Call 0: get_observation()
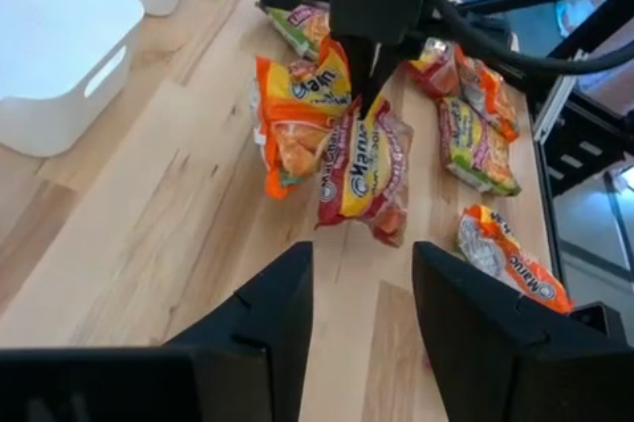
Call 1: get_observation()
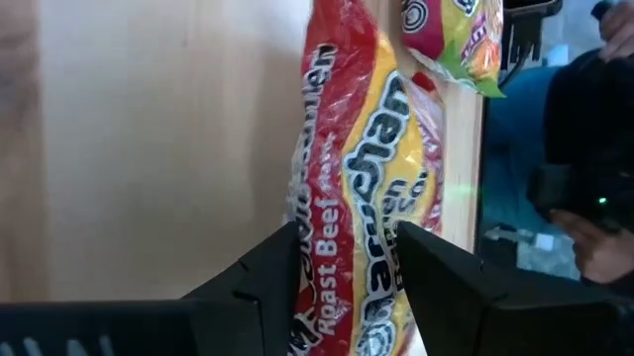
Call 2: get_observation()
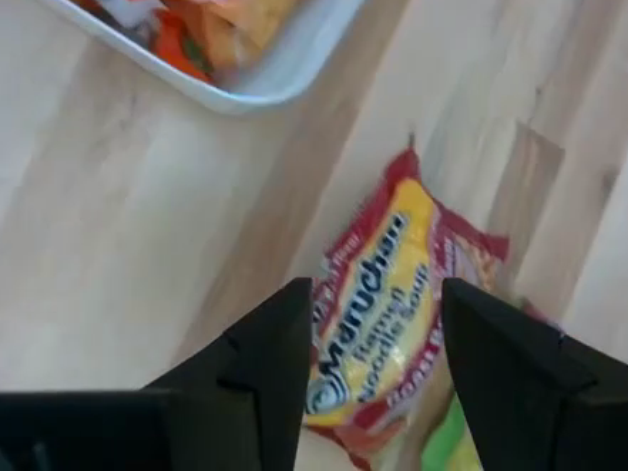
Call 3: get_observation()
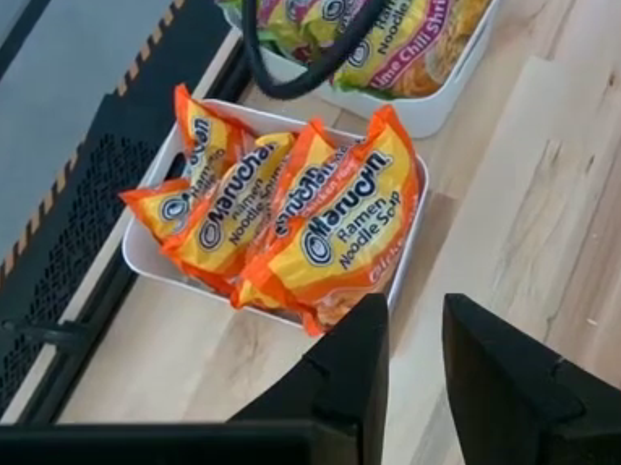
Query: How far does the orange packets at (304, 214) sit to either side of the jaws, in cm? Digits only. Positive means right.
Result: -4.7
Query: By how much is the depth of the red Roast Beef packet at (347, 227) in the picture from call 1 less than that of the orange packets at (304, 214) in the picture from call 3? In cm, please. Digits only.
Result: 22.4
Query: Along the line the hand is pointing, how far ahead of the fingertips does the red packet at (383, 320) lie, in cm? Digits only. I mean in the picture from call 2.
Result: 7.8
